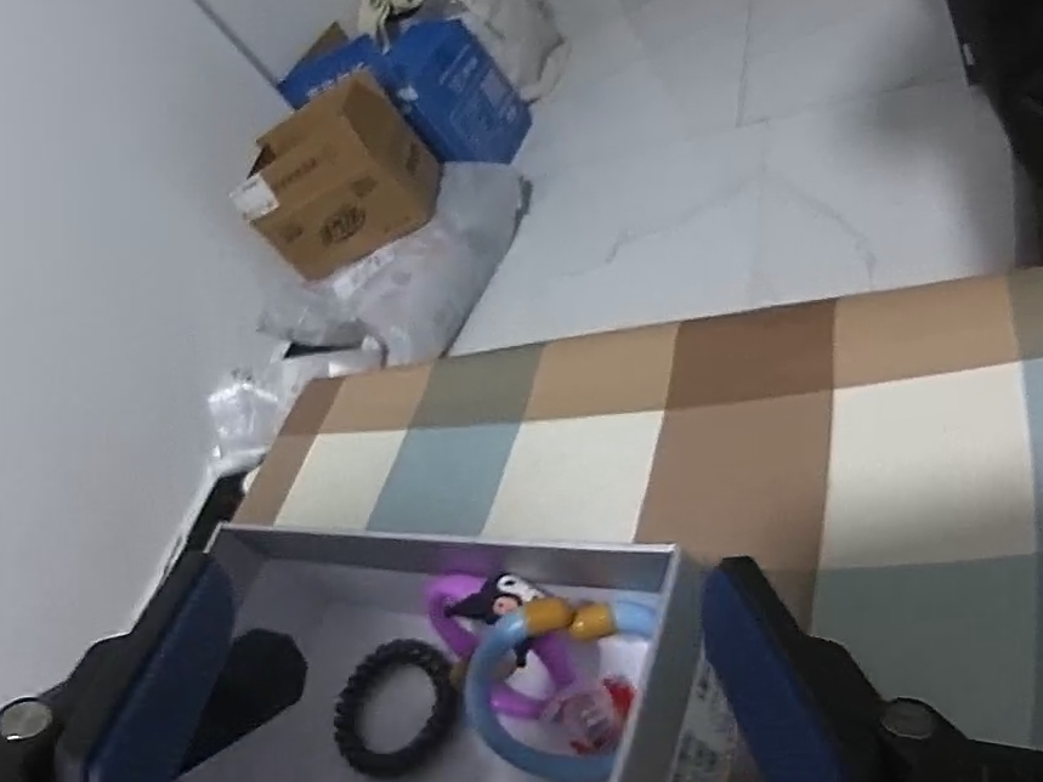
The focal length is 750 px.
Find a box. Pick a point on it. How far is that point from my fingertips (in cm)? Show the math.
Where the fingertips would meet: at (476, 570), depth ≈ 12.9 cm
Box: at (339, 180), depth ≈ 110.8 cm
Ahead = object depth - fingertip depth = 110.8 - 12.9 = 97.9 cm
Right of the fingertips ≈ -20.1 cm
Down from the fingertips ≈ -31.6 cm
Total distance = √(ahead² + right² + down²) = √(97.9² + (-20.1)² + (-31.6)²) = 104.8 cm
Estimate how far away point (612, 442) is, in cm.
26.7
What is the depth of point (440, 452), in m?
0.32
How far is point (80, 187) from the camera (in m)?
1.01
